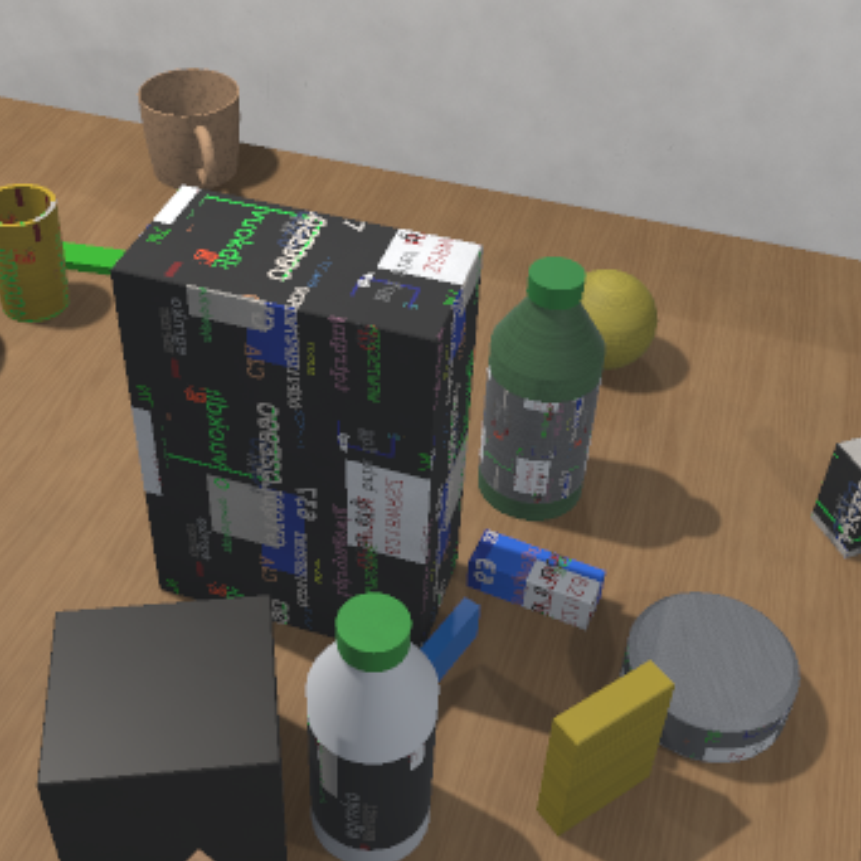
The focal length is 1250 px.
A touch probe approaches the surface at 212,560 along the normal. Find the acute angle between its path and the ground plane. 0 degrees
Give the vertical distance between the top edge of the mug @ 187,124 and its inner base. 6.5 centimetres
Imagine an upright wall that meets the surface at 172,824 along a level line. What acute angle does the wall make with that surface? 0 degrees
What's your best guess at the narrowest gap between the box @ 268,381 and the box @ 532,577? 1.0 centimetres
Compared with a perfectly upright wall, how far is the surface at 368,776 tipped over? 0 degrees
